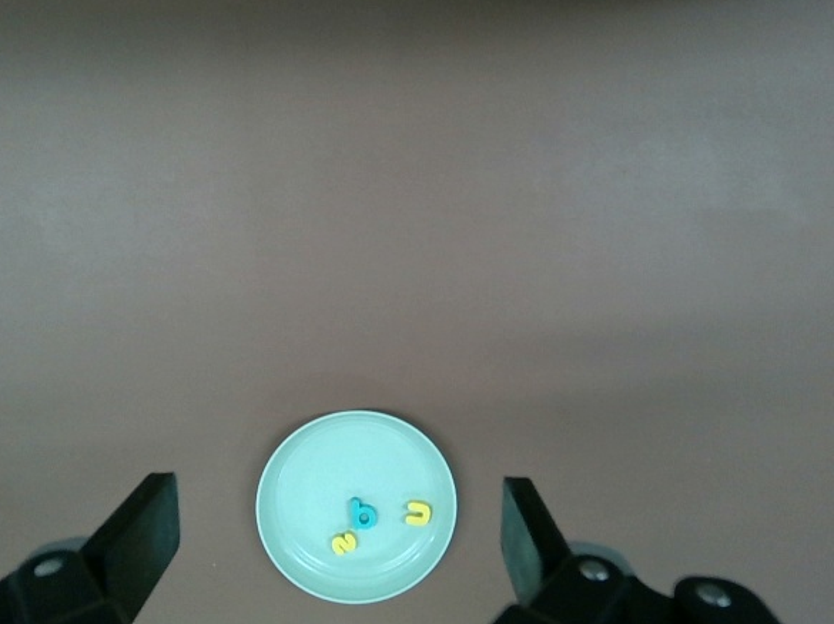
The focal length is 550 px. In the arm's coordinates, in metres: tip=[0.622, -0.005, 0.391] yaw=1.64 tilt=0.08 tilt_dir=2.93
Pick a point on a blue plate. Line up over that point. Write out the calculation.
Blue plate: pixel (357, 496)
Going straight down, the gripper lands at: (357, 334)
Offset right in the picture ~ -0.003 m
Offset up in the picture ~ -0.166 m
Picture right, in the arm's axes = (cos(yaw), sin(yaw)) = (cos(1.64), sin(1.64)) = (-0.069, 0.998)
Picture up, in the arm's axes = (-sin(yaw), cos(yaw)) = (-0.998, -0.069)
Move = offset right * picture right + offset up * picture up = -0.003 * (-0.069, 0.998) + (-0.166) * (-0.998, -0.069) = (0.166, 0.008) m
Target = tip + move = (0.622, -0.005) + (0.166, 0.008) = (0.788, 0.003) m
Length of the move = sqrt(0.166**2 + 0.008**2) = 0.166 m
Lined up before the move (within 0.02 m)? 0.166 >= 0.02, so no
